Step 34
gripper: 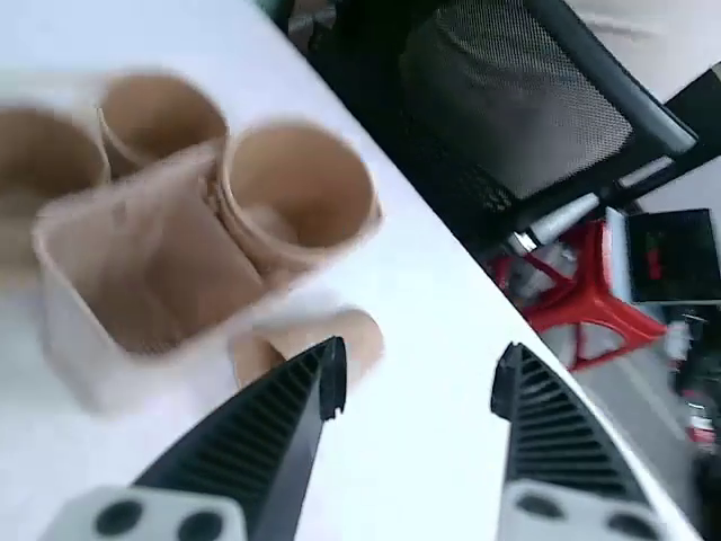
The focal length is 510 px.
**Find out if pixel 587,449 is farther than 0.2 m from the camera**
No

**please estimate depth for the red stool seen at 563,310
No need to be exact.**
Estimated at 1.15 m.

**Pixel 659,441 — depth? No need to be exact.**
About 1.66 m.

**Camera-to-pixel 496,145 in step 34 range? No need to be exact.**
It's roughly 0.60 m from the lens.

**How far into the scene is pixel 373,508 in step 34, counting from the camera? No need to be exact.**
About 0.39 m from the camera.

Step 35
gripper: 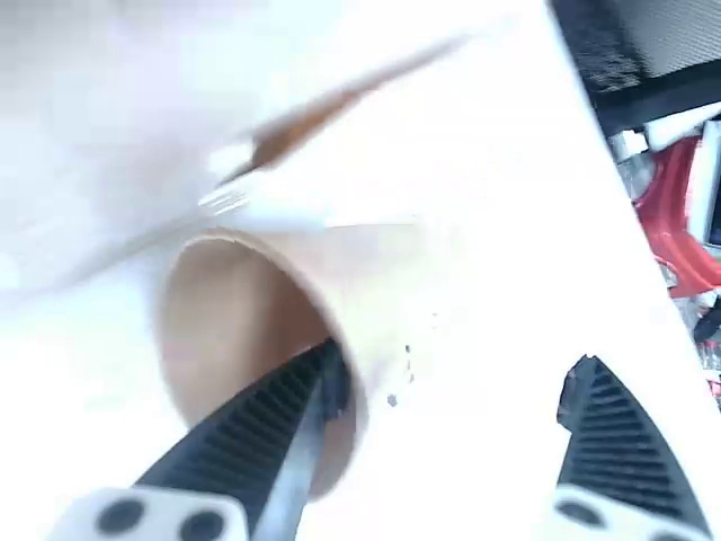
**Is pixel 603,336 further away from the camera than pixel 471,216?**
Yes

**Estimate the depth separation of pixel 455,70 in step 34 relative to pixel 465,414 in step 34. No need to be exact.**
I'd say 0.11 m.

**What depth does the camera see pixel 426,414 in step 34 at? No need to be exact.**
I'd estimate 0.44 m.

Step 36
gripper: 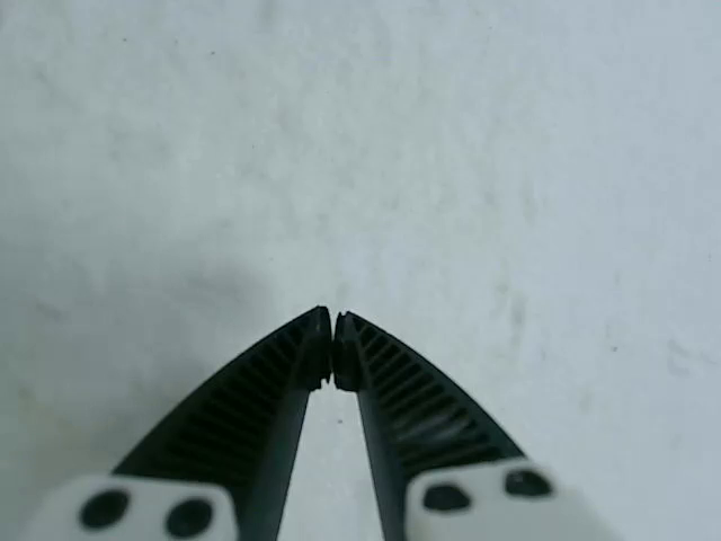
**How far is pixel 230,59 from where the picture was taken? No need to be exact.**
0.16 m from the camera.

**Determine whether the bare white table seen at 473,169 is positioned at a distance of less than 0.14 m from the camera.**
No

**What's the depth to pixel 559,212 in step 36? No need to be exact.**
0.21 m.

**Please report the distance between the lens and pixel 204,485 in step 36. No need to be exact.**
Its depth is about 0.08 m.

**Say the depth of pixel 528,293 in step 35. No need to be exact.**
Depth: 0.30 m.

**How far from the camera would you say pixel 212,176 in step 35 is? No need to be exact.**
It's roughly 0.20 m from the lens.

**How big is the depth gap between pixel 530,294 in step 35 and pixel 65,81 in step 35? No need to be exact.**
0.12 m more distance.

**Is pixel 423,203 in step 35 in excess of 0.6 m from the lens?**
No

